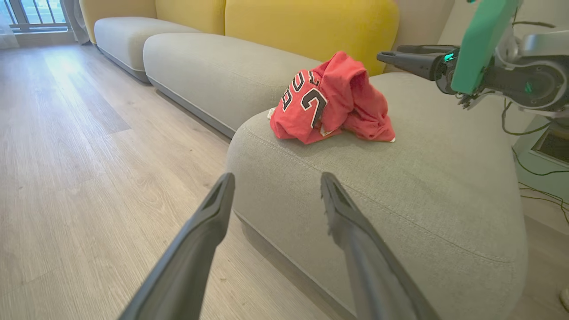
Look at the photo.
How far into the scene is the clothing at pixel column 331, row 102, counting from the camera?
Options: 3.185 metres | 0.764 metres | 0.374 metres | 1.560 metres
0.374 metres
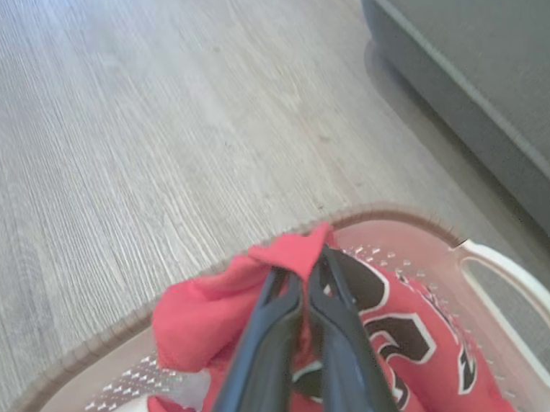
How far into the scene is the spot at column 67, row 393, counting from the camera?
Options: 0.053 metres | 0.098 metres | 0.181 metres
0.181 metres
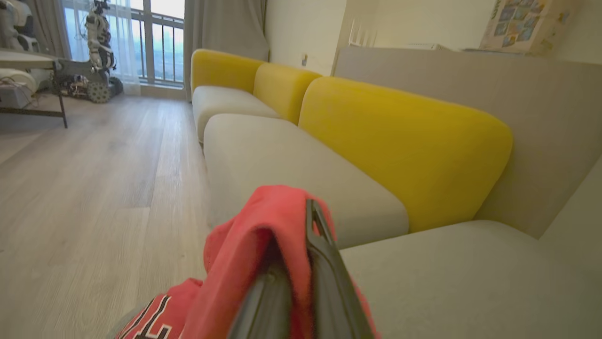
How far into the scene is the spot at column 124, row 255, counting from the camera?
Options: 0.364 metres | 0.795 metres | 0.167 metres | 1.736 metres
0.795 metres
